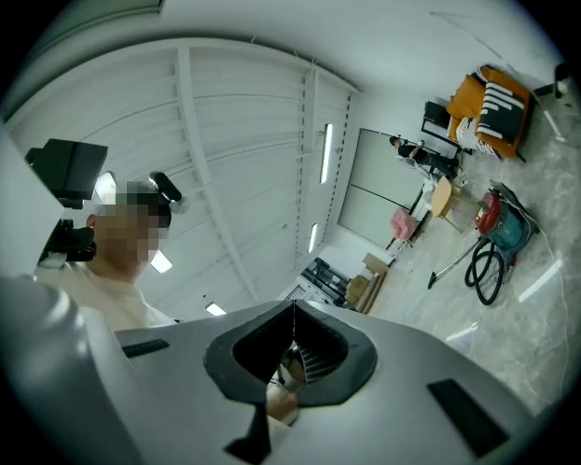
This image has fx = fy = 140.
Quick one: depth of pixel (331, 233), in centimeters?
595.1
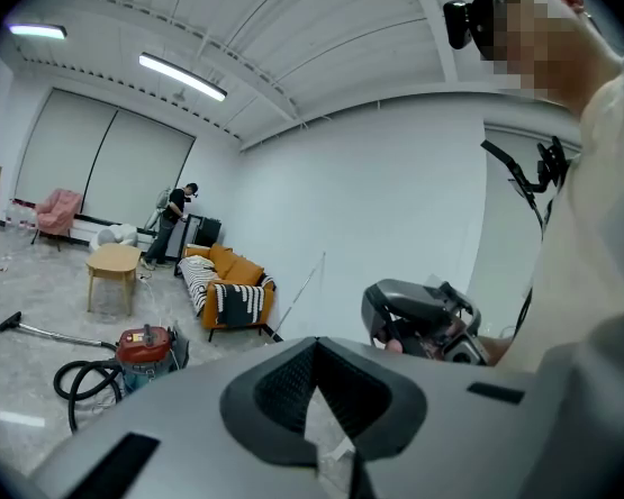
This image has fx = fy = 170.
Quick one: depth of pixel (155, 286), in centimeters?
179.0
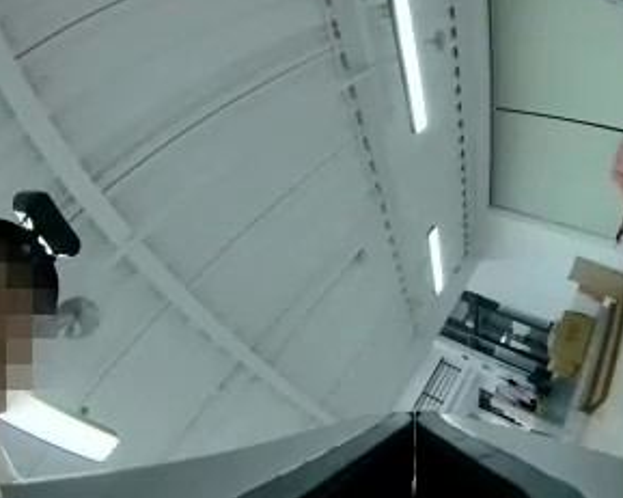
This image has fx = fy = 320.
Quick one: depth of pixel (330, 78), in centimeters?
229.8
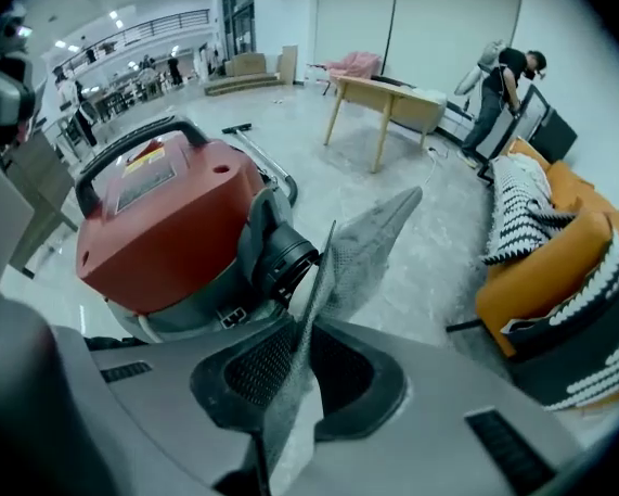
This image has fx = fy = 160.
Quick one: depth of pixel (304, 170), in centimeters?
84.2
